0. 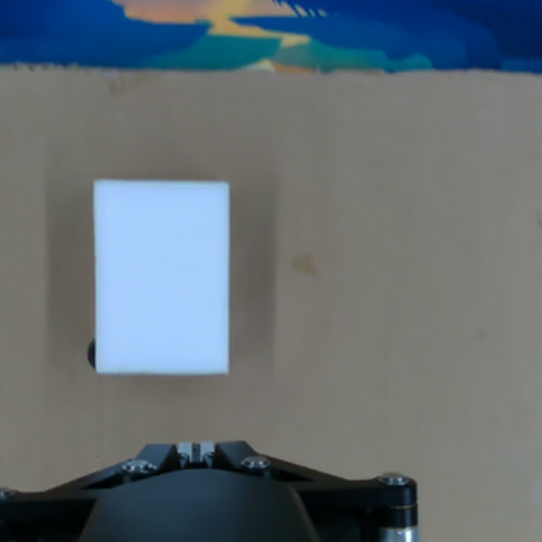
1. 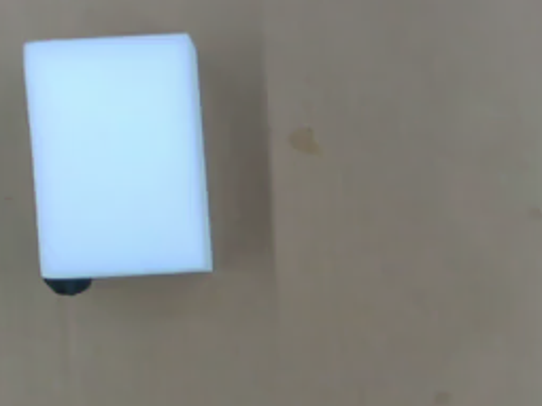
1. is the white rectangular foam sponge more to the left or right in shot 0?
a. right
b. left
b
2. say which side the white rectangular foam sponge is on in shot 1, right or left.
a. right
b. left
b
